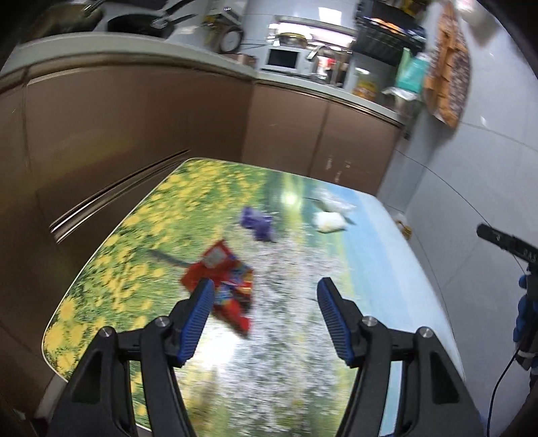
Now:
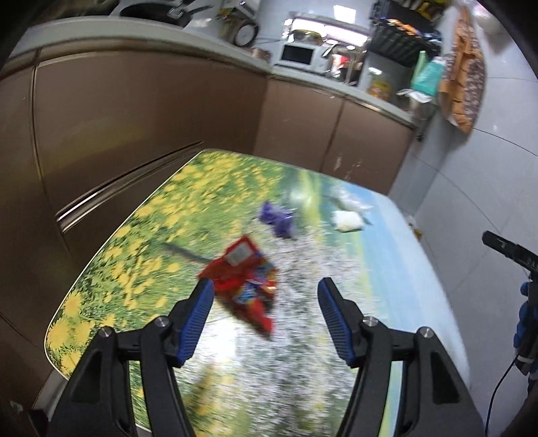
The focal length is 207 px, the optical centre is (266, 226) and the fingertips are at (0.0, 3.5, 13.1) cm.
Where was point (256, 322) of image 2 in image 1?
[234, 322]
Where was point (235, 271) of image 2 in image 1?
[212, 274]
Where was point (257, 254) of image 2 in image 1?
[231, 257]
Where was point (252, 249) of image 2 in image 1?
[225, 253]
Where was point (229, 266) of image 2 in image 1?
[206, 269]
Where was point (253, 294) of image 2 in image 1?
[229, 295]
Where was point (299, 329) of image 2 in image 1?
[277, 328]
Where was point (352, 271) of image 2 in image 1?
[333, 270]
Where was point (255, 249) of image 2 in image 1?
[229, 252]
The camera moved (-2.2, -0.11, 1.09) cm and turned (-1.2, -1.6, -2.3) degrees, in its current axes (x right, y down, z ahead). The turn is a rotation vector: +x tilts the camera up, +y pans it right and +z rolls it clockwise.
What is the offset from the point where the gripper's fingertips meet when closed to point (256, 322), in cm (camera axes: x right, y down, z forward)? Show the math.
In image 1: (234, 322)
Lens distortion: too large to triangulate
Estimated depth ≈ 19.7 cm
Right of the camera ≈ -1.0 cm
Down from the camera ≈ 9.9 cm
From the fingertips = (right, down, depth) - fingertips = (-1.0, 9.9, 19.7) - (0.0, 3.5, 13.1) = (-1.0, 6.4, 6.6) cm
Is that point where the fingertips would close? no
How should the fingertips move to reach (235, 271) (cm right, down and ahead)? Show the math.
In image 1: (212, 274)
Lens distortion: too large to triangulate
Estimated depth ≈ 19.5 cm
Right of the camera ≈ -2.9 cm
Down from the camera ≈ 4.4 cm
From the fingertips = (right, down, depth) - fingertips = (-2.9, 4.4, 19.5) - (0.0, 3.5, 13.1) = (-2.9, 0.9, 6.4) cm
Is that point where the fingertips would close? no
